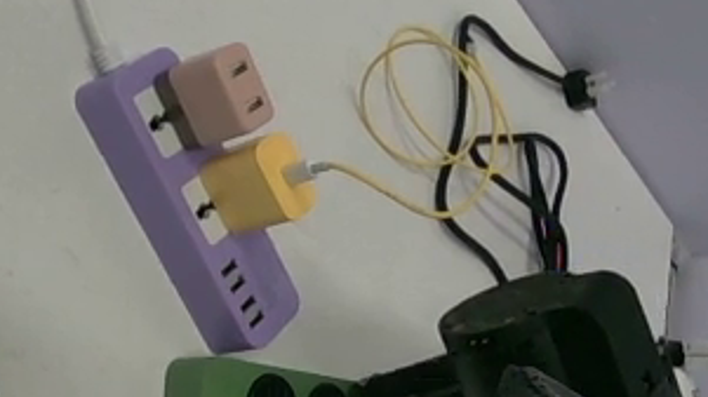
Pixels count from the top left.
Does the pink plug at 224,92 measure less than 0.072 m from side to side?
yes
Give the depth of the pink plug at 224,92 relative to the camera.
~42.3 cm
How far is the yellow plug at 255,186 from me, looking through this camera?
~44.7 cm
